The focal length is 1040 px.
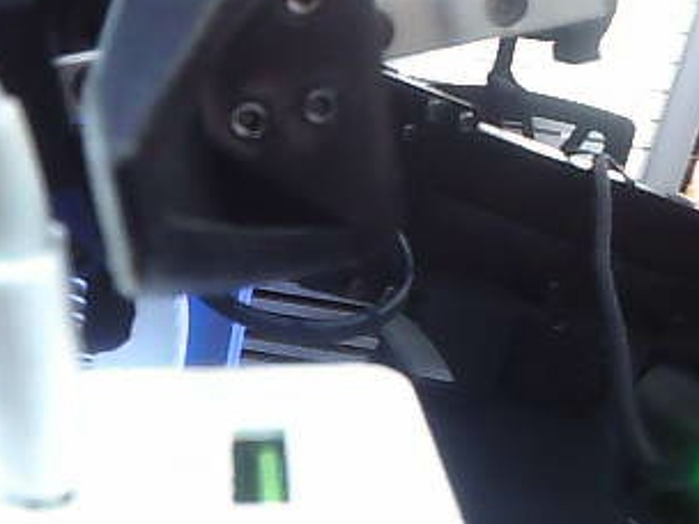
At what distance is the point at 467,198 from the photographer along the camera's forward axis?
10.73 inches

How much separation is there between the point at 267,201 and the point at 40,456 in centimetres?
7.1

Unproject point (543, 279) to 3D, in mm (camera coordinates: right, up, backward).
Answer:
(52, -5, -286)

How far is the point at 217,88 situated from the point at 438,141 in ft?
0.44

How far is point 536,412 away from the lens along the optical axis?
0.32 meters

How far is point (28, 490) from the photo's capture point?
7.7cm

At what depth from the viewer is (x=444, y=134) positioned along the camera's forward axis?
266mm

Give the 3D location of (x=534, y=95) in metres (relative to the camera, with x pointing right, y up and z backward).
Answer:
(0.328, 0.297, -1.880)

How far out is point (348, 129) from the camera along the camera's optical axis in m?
0.14

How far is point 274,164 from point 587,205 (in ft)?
0.52

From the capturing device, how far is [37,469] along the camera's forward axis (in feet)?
0.25

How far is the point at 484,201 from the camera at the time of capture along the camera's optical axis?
27.4 cm

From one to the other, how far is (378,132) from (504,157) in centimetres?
13.2

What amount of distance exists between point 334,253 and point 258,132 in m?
0.02

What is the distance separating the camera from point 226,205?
0.462 ft

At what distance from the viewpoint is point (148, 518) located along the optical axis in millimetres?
75

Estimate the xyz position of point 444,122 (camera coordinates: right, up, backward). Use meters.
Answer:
(0.024, 0.035, -0.265)
